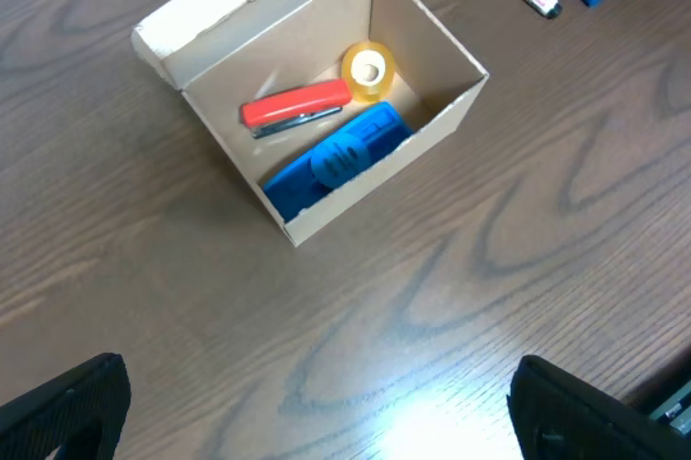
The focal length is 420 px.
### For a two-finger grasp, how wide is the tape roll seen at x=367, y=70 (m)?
0.050 m.

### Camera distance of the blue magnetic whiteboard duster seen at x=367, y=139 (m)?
0.376 m.

